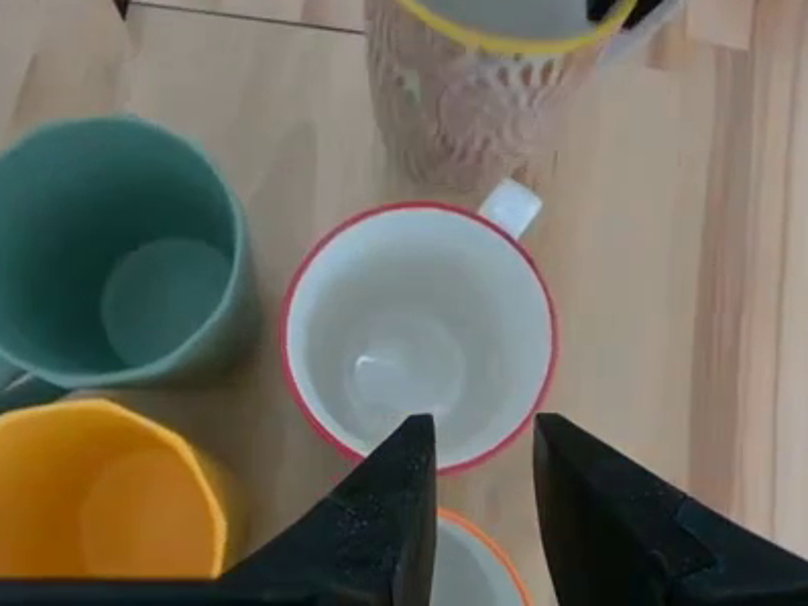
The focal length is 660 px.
Prompt: If the image is given a quarter turn counterclockwise, would the green mug at pixel (100, 259) end up below or above the red-rimmed mug at pixel (408, 291)?
Response: below

Prompt: To keep a napkin apart from the green mug at pixel (100, 259), which side of the photo, left or right, should it be placed on?
Response: right

